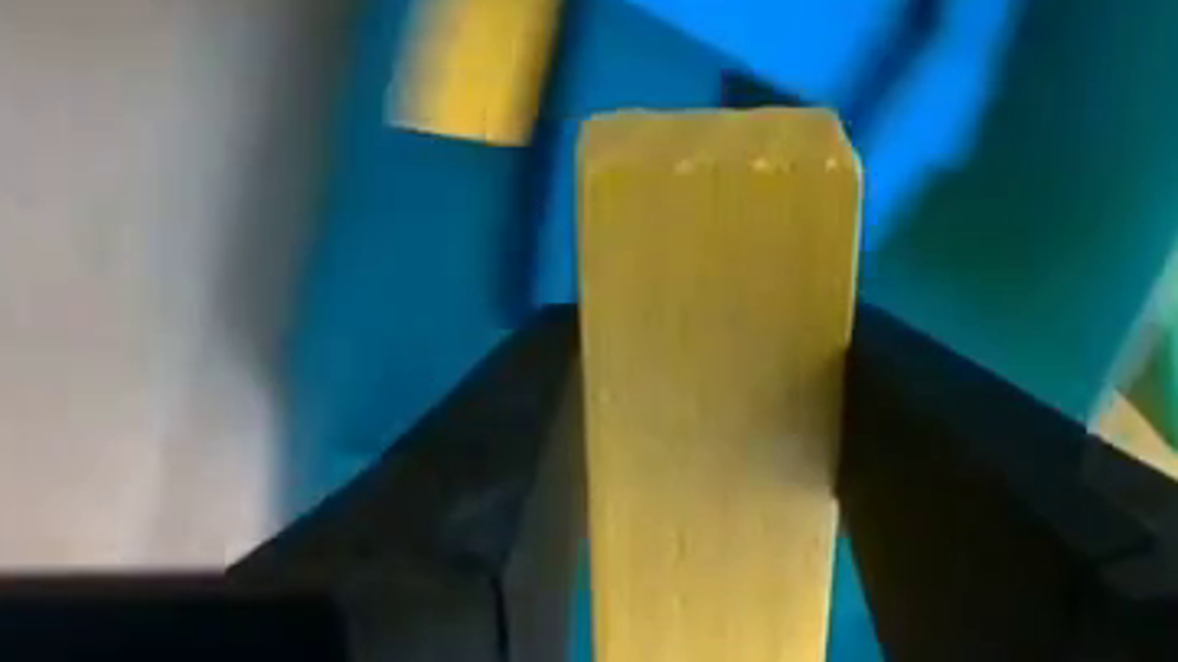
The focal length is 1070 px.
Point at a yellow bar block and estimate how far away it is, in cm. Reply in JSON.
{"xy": [716, 190], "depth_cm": 8.5}
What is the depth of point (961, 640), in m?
0.073
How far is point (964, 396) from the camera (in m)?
0.082
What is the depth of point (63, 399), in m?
0.182
